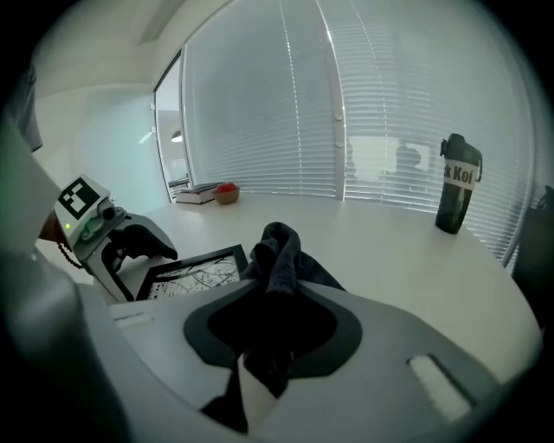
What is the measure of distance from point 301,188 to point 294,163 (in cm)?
11.1

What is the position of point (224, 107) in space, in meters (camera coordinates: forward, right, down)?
(0.568, -0.296, -0.613)

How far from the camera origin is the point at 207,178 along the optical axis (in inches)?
33.39

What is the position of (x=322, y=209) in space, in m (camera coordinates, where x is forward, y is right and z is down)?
(0.379, 0.133, -0.024)

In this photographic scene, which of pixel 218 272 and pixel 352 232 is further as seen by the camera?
pixel 352 232

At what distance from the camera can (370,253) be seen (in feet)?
0.604

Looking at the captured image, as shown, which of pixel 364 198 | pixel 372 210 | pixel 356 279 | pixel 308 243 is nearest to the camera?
pixel 356 279

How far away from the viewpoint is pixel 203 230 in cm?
28.9

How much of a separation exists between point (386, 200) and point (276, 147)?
491 millimetres

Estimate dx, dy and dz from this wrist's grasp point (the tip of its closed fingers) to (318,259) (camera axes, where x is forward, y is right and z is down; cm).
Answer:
(8.3, 6.9, 1.0)

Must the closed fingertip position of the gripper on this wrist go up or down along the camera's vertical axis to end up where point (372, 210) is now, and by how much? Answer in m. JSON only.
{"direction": "up", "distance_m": 0.075}

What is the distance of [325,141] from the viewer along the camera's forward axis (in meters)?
0.435

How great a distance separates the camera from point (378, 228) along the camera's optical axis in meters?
0.251

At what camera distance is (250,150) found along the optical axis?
0.603m

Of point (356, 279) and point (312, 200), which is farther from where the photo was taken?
point (312, 200)

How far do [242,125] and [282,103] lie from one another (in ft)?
0.759

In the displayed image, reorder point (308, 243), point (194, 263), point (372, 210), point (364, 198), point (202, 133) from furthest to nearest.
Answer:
point (202, 133), point (364, 198), point (372, 210), point (308, 243), point (194, 263)

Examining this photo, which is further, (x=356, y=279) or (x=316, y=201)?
(x=316, y=201)

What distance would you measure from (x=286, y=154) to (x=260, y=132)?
0.171m

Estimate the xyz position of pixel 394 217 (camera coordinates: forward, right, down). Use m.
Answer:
(0.292, 0.322, -0.001)

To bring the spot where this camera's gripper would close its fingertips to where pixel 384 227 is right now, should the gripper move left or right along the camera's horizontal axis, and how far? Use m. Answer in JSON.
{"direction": "right", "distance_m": 0.251}

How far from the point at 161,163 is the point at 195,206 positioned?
154.9cm

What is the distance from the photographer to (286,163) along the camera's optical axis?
54.4 cm

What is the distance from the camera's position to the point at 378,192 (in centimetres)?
40.0

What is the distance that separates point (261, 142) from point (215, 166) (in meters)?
0.381

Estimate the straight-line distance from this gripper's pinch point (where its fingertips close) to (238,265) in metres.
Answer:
0.070

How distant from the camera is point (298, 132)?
0.470 metres
